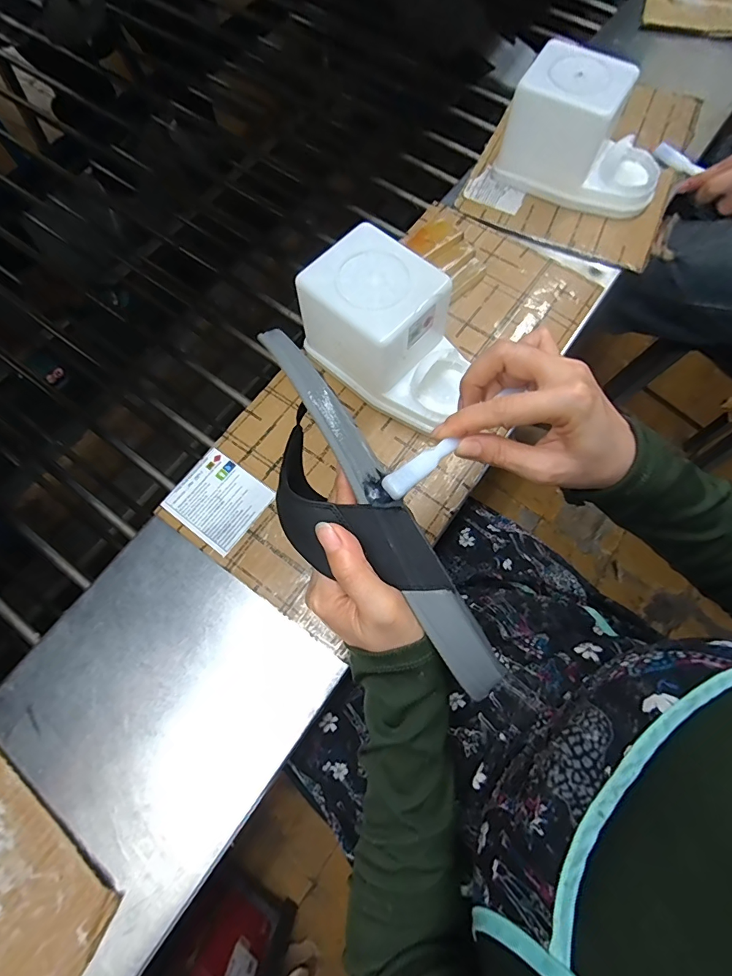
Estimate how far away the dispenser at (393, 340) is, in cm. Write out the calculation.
Edges: (296, 275), (458, 402)
True size ≈ 19.6 cm
Size in the image = √((458 - 296)² + (402 - 275)²) = 206 px
Focal length ≈ 440 px
Distance = focal length × true size / size in the image = 440 × 19.6 / 206 = 41.9 cm
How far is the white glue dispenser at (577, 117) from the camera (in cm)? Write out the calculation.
Edges: (507, 119), (660, 170)
True size ≈ 18.9 cm
Size in the image = √((660 - 507)² + (170 - 119)²) = 161 px
Distance = focal length × true size / size in the image = 440 × 18.9 / 161 = 51.7 cm
